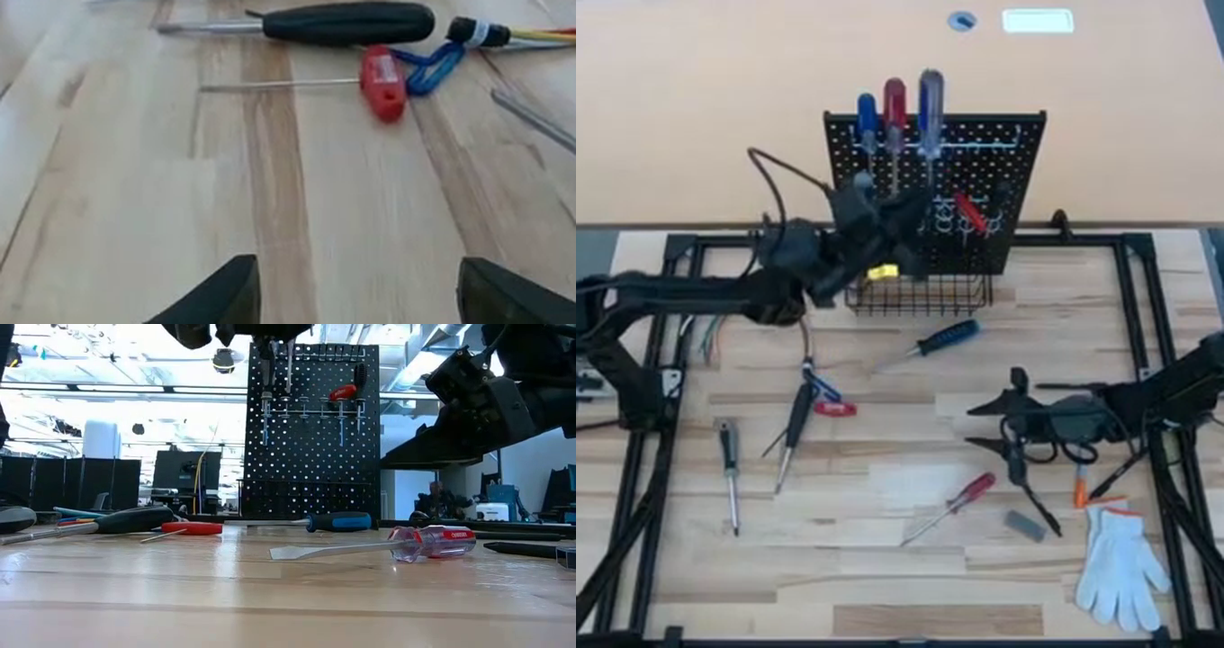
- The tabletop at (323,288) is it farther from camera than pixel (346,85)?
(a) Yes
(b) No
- b
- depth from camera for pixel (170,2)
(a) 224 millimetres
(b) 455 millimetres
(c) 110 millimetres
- b
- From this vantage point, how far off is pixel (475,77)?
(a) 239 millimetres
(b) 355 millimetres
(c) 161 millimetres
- b
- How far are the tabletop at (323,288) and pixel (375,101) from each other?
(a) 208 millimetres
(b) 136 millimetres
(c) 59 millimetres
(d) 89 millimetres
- b
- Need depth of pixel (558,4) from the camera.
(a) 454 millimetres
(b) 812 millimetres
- a
